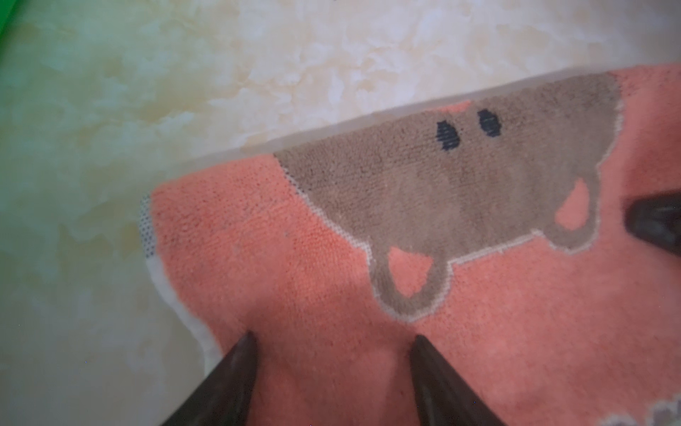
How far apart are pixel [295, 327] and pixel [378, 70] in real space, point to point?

0.124 m.

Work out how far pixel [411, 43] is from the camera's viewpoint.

0.132 m.

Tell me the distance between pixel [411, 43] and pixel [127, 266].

0.173 m.

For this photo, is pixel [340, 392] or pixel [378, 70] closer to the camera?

Pixel [340, 392].

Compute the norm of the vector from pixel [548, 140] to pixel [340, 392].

0.137 m.

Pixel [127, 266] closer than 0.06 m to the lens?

No.

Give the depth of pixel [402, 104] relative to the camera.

0.125 m.

